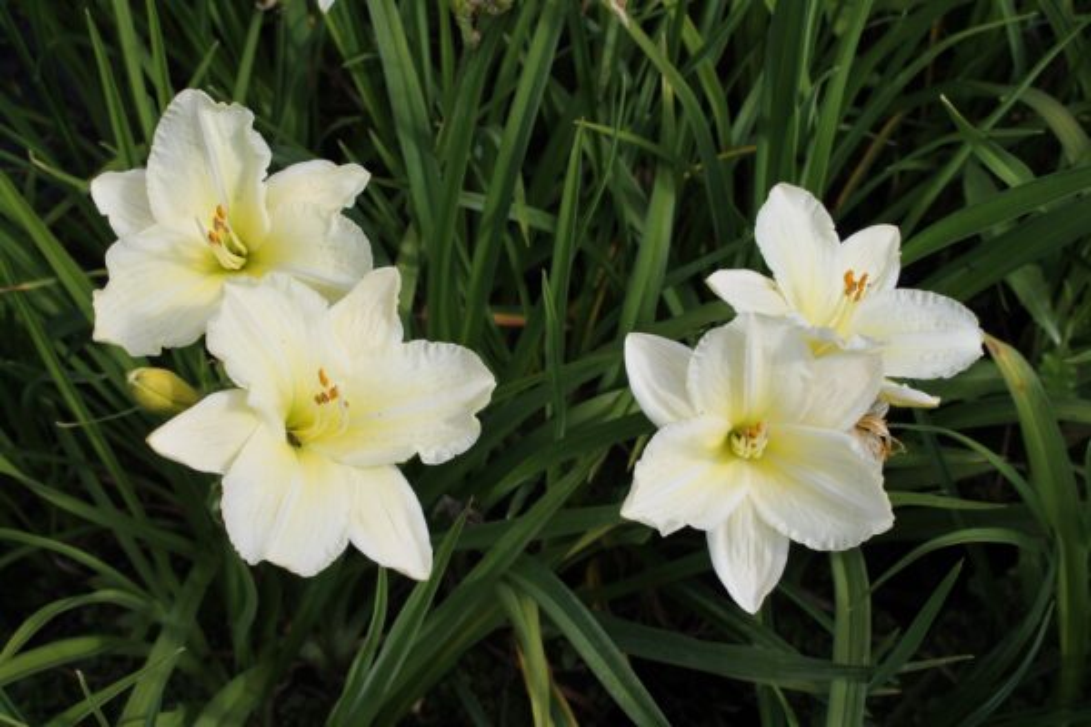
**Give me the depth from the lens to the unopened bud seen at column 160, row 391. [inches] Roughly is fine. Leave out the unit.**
27

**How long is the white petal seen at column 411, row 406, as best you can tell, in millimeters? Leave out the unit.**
75

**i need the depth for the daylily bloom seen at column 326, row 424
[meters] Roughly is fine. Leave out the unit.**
0.69

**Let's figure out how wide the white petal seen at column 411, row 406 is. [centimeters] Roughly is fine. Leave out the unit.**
5

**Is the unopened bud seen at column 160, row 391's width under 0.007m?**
No.

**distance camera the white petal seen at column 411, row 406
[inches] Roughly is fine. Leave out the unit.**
28

